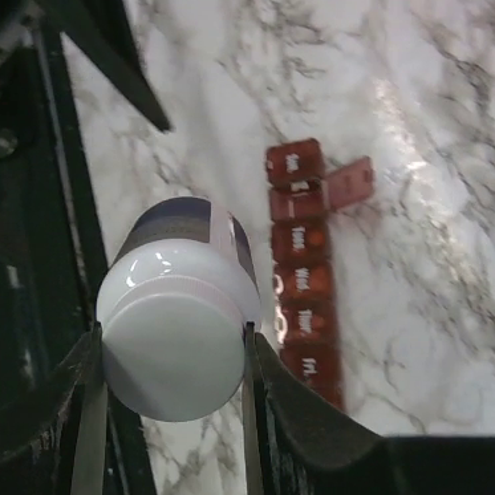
- Tell me how far into the scene the white cap seen at (173, 333) sits, measured from the camera.
(1) 5.3 in
(2) 13.6 in
(3) 21.9 in
(4) 8.5 in
- (1)
- How far apart are the white cap seen at (173, 333) and the white pill bottle seen at (178, 297) in real space, point to point?
- 0.4 in
- Quick check: the white pill bottle seen at (178, 297) wider than 1 in?
(1) Yes
(2) No
- (1)
- I'm curious how wide the white cap seen at (173, 333) is.
(1) 1.4 in
(2) 0.8 in
- (1)
